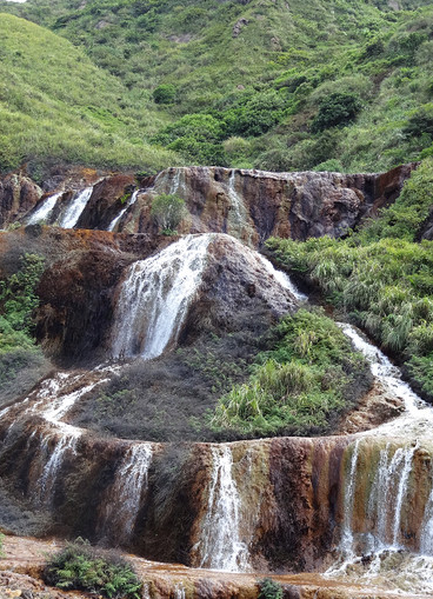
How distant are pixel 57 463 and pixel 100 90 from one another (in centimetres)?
4218

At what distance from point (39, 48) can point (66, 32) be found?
41.6 feet

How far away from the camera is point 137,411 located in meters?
14.3

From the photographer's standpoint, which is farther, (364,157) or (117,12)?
(117,12)

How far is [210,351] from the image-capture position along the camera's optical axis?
53.9ft

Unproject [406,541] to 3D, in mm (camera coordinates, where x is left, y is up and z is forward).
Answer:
(-3069, -3913, 10649)

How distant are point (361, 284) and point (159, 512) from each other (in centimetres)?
943

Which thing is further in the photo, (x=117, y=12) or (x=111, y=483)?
(x=117, y=12)

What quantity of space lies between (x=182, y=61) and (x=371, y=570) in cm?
5275

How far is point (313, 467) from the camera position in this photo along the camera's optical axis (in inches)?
453

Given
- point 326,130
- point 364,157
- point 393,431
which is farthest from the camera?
point 326,130

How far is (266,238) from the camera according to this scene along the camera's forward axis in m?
24.8

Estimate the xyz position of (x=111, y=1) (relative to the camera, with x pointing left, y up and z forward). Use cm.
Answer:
(1122, 3173, 7033)

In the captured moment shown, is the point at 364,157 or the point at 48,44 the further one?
the point at 48,44

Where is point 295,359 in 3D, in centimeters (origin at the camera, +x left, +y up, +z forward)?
(-185, -139, 1534)

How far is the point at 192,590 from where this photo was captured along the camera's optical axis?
30.4 feet

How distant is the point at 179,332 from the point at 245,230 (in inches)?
331

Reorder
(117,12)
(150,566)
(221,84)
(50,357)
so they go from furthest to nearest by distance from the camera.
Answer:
1. (117,12)
2. (221,84)
3. (50,357)
4. (150,566)

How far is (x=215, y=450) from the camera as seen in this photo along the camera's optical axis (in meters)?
11.6

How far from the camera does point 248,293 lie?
18232 millimetres

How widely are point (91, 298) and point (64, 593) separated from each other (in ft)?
37.1

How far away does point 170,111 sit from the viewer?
49.8 meters

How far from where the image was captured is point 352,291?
725 inches
